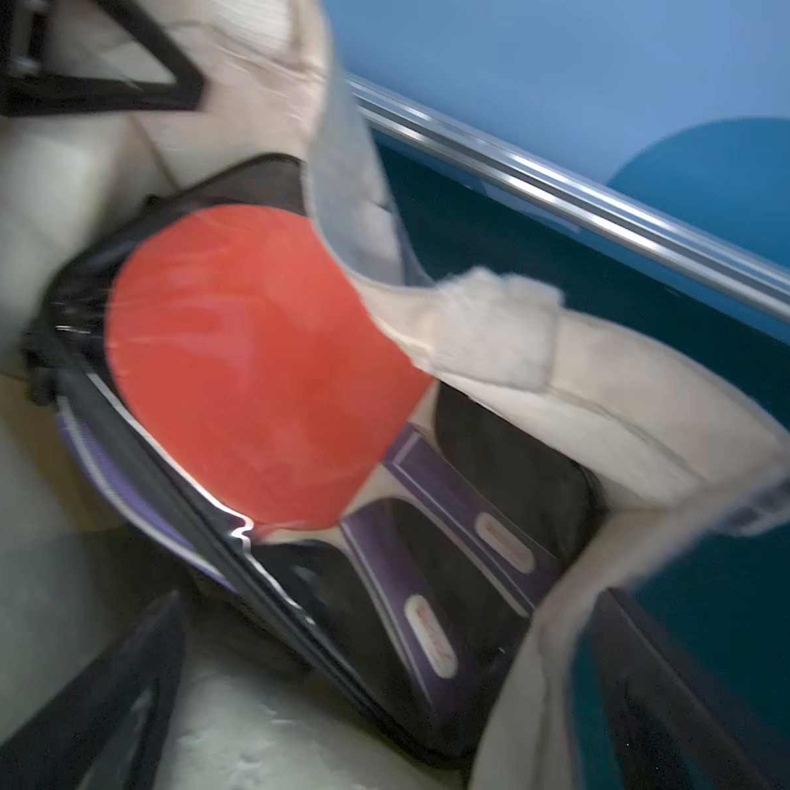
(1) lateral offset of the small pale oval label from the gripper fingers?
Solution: right: 65 mm
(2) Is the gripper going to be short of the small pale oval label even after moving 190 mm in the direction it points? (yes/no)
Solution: no
